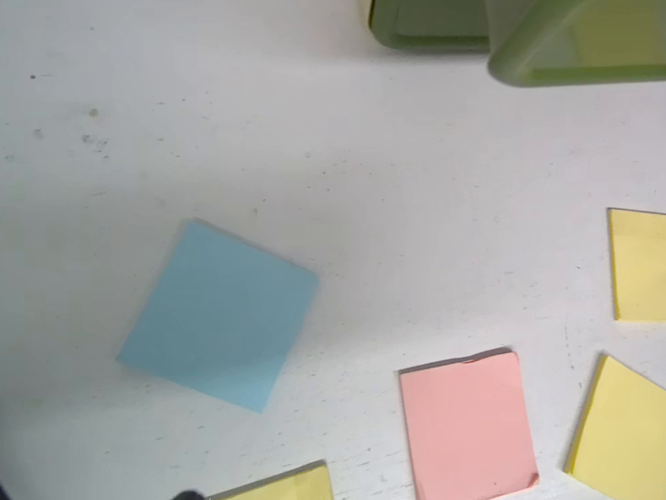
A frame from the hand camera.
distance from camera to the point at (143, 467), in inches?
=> 10.2
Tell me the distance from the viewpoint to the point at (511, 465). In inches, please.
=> 10.1
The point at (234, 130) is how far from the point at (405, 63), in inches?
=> 4.7
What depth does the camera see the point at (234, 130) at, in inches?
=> 11.7
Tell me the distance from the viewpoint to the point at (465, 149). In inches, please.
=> 11.8
